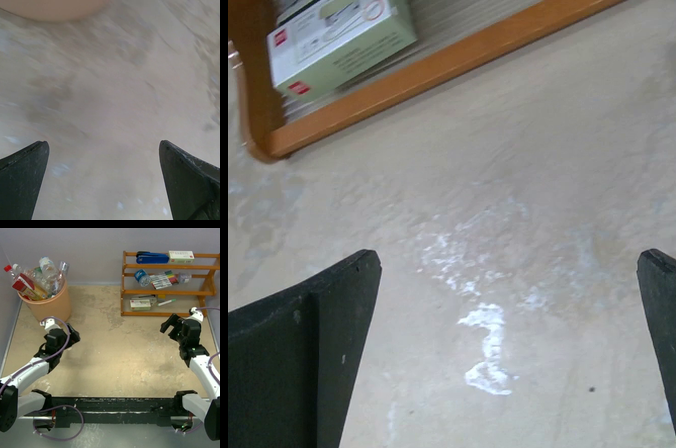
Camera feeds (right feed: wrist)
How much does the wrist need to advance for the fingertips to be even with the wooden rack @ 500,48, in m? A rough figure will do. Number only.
0.20
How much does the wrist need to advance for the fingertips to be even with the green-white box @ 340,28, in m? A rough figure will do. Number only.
0.22
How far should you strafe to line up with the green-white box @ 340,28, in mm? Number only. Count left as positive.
122
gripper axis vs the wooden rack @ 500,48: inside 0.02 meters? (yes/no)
No
